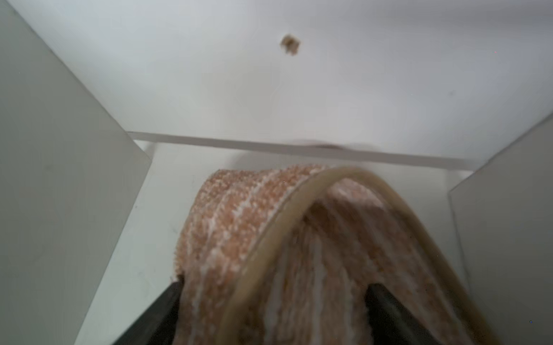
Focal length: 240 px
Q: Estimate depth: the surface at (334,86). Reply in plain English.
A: It's roughly 8.5 cm from the lens.
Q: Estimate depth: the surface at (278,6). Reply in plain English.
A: It's roughly 6.5 cm from the lens.
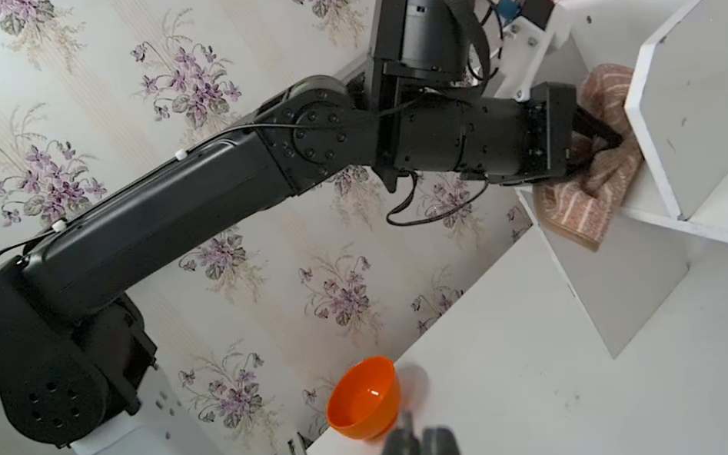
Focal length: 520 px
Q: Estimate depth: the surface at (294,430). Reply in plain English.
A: It's roughly 86.6 cm from the lens.
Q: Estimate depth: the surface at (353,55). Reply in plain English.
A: It's roughly 76.6 cm from the lens.
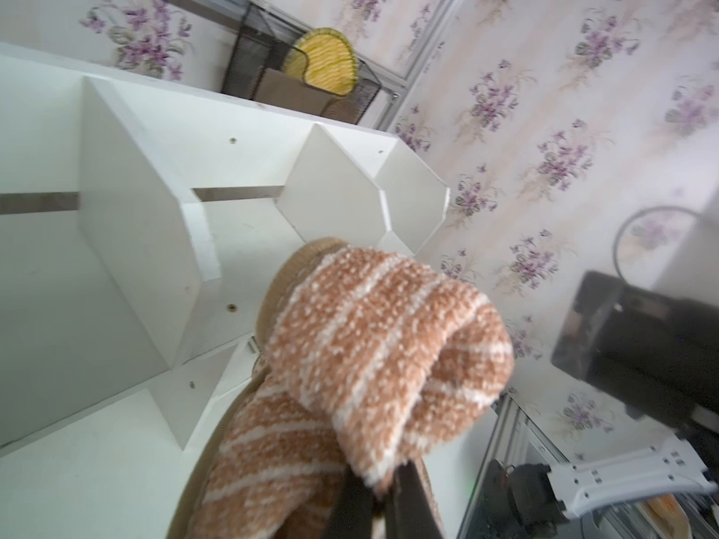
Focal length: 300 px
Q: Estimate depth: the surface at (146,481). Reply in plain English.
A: It's roughly 36.5 cm from the lens.
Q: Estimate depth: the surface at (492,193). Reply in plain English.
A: It's roughly 74.4 cm from the lens.
